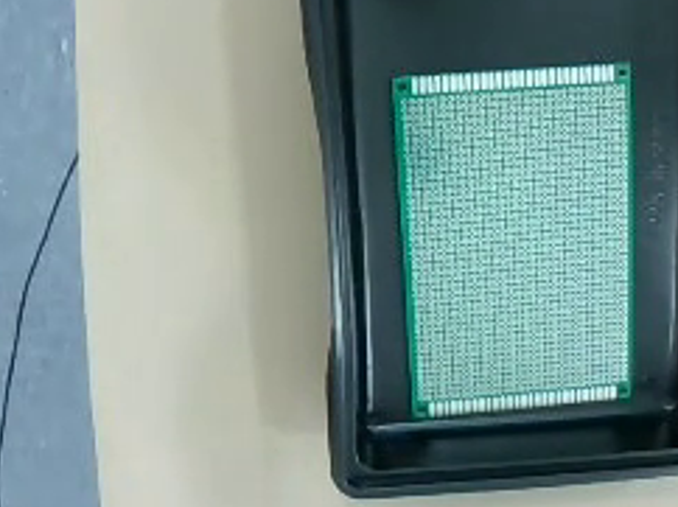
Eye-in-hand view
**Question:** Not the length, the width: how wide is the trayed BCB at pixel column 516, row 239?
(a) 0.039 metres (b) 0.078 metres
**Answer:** (b)

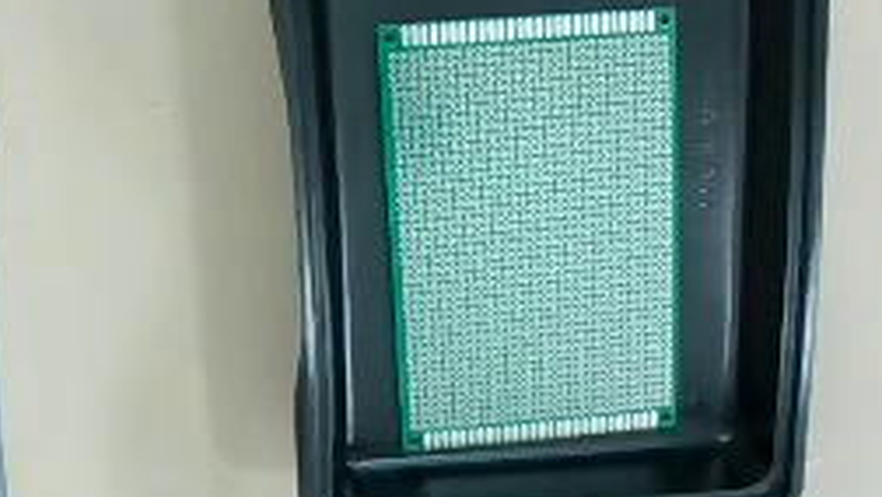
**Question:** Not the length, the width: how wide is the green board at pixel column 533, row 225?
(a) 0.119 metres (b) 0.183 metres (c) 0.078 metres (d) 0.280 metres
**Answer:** (c)

